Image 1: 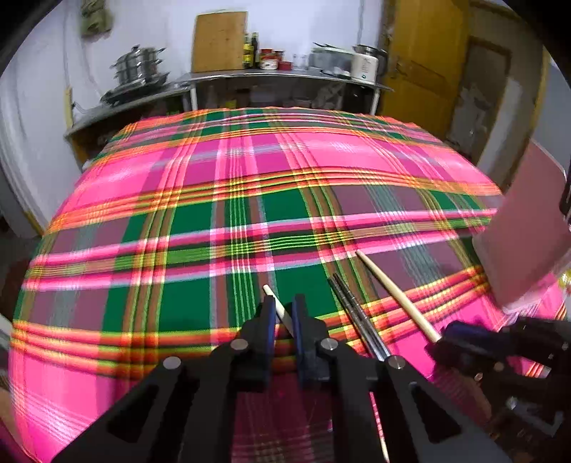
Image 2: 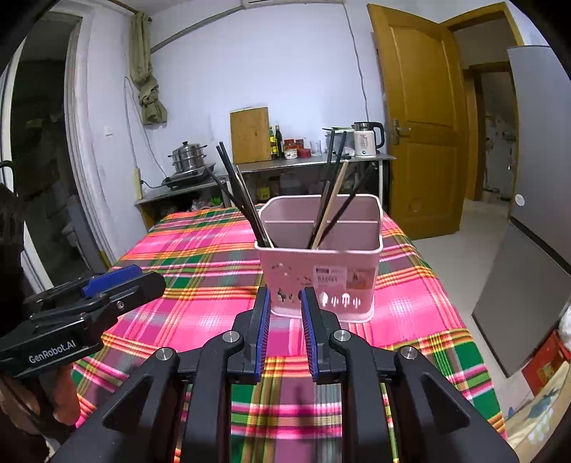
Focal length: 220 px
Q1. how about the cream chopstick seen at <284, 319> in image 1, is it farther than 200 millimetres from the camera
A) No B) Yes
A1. A)

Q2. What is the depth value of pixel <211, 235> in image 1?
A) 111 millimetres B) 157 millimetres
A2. B)

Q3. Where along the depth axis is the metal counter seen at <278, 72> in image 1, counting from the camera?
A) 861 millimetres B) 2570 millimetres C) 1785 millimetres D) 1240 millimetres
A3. A)

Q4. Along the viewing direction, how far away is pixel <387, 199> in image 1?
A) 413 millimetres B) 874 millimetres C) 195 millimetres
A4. C)

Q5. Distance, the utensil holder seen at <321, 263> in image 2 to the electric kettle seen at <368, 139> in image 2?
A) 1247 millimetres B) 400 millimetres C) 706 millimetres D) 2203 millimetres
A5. A)

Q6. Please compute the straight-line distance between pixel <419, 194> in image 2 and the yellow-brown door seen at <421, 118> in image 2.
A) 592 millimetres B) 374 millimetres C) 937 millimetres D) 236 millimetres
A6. A)

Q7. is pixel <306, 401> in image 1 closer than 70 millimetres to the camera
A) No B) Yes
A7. A)

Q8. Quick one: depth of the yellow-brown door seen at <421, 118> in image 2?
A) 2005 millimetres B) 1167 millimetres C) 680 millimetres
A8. B)

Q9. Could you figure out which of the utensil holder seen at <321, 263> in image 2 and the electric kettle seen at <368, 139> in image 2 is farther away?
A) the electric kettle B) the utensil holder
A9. A)

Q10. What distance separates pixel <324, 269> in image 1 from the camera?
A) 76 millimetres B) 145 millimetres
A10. B)

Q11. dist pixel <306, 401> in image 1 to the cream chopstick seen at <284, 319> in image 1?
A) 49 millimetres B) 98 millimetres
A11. A)

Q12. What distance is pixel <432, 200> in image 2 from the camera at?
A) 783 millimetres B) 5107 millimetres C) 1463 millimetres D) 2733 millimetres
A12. C)

